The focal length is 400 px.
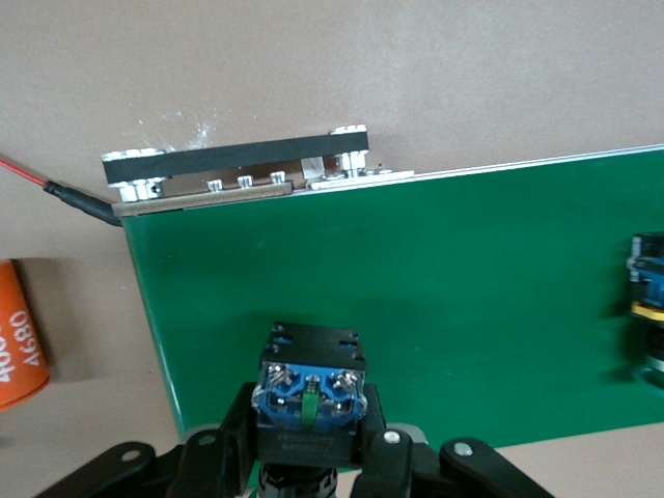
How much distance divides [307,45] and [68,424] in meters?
0.29

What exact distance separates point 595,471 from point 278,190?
13.02 inches

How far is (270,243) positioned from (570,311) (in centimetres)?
15.1

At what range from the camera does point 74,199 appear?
23.2cm

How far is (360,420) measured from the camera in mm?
131

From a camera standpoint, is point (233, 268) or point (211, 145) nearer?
point (233, 268)

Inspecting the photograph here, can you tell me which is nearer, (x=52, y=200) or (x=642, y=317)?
(x=642, y=317)

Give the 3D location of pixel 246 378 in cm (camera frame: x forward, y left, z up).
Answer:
(20.0, 4.4, -6.2)

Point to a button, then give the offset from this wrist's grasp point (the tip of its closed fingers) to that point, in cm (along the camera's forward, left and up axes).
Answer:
(310, 392), offset (-3.2, -0.2, 1.7)

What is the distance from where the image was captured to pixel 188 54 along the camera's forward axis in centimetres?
22.4

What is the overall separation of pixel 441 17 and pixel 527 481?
23.2cm

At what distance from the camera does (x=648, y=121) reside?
251 mm

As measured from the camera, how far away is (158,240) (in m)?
0.18

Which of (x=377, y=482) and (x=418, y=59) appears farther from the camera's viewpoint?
(x=418, y=59)

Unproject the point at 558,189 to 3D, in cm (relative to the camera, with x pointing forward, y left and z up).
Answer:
(18.5, -10.4, 3.0)

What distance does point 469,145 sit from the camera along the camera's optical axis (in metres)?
0.25

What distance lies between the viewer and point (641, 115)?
0.818 ft

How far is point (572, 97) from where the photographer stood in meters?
0.24
